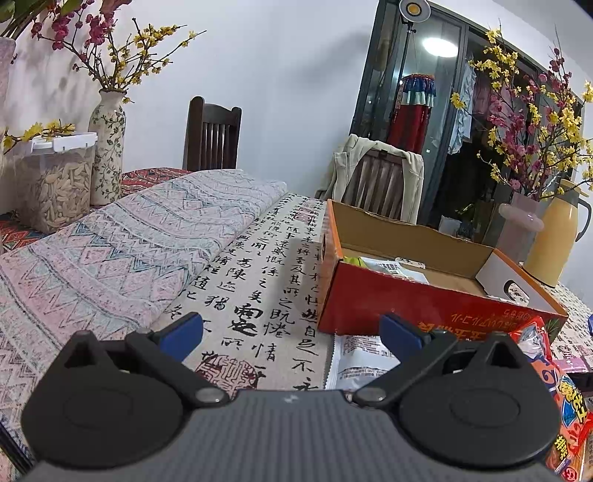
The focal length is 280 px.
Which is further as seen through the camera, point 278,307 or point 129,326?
point 278,307

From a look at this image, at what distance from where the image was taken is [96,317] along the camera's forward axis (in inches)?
6.68

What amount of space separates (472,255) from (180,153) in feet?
2.81

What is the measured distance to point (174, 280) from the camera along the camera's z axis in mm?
228

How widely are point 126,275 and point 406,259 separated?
1.315 ft

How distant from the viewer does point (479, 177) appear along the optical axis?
3.00 metres

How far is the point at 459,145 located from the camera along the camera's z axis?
7.284 feet

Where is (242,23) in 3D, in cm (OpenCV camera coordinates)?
(-21.3, -94.7, 88.3)

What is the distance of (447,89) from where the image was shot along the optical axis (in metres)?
1.71

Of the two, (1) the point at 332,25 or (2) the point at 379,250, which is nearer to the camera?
(2) the point at 379,250

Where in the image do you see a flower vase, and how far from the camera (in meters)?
(109, 148), 0.350 meters

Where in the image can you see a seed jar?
(55,185)

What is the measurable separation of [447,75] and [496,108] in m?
1.72

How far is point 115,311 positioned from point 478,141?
3.50 meters

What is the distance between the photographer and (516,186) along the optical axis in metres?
0.53

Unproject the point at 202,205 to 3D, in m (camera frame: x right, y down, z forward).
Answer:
(-0.148, -0.066, 0.437)

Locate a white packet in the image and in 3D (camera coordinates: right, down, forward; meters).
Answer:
(355,359), at (0.046, 0.083, 0.188)

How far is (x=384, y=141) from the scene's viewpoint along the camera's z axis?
1488 mm

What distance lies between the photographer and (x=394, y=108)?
139.4cm

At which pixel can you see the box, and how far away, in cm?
(370, 307), 21.6 cm

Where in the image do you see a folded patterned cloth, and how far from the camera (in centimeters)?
(111, 252), 25.7 centimeters

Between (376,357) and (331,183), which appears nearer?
(376,357)
